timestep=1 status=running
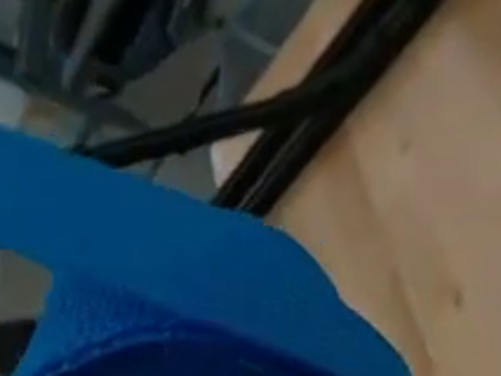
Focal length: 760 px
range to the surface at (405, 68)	66.3 centimetres
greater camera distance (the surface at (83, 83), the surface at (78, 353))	The surface at (83, 83)
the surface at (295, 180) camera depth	75.5 centimetres
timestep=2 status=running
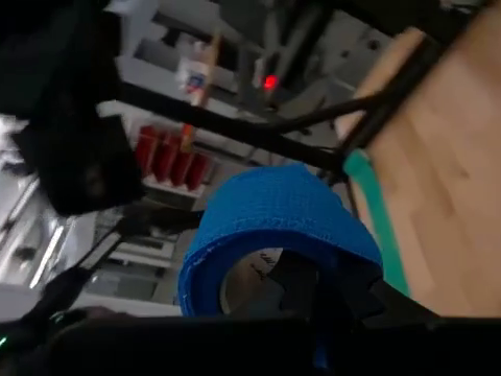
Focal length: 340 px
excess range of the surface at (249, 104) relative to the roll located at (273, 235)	274.4 centimetres
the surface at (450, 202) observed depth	48.8 centimetres
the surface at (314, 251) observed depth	8.6 centimetres
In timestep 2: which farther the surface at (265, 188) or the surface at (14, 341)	The surface at (14, 341)
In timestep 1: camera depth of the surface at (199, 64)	295.7 centimetres
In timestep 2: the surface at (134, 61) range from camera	444.6 centimetres
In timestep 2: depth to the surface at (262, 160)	336.8 centimetres
